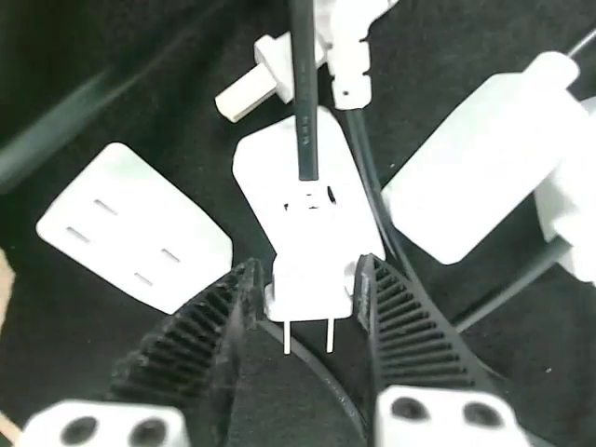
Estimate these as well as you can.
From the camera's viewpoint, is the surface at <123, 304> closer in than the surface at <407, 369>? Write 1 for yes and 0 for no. 0
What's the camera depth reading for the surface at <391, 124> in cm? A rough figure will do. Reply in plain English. 13 centimetres, roughly.
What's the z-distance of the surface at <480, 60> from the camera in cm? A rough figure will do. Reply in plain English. It's about 12 centimetres away.
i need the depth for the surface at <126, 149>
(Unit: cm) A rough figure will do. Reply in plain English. Close to 12 centimetres.
